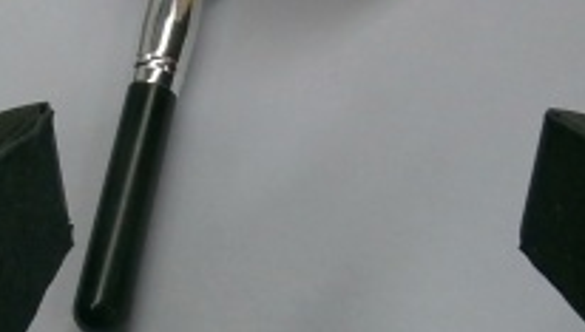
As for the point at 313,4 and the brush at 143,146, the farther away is the point at 313,4.
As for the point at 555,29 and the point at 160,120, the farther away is the point at 555,29.
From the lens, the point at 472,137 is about 0.213 m away.
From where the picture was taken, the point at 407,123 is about 0.215 m away.
